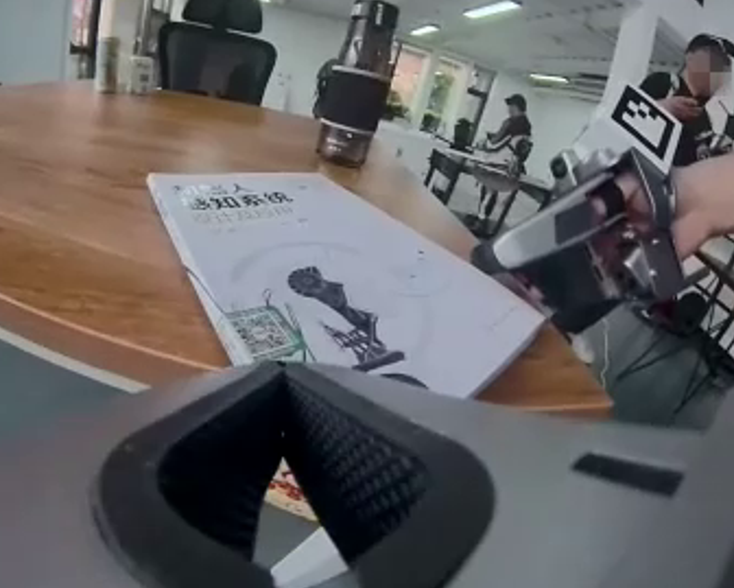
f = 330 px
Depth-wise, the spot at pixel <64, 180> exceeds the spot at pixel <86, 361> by 7 cm.
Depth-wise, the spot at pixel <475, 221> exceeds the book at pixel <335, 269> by 287 cm.
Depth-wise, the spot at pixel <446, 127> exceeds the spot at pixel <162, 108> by 432 cm.
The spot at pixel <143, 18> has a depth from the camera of 329 cm.
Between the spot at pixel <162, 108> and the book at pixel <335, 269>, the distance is 64 cm.
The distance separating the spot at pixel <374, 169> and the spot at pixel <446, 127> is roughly 508 cm.
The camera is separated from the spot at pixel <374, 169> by 53 cm.
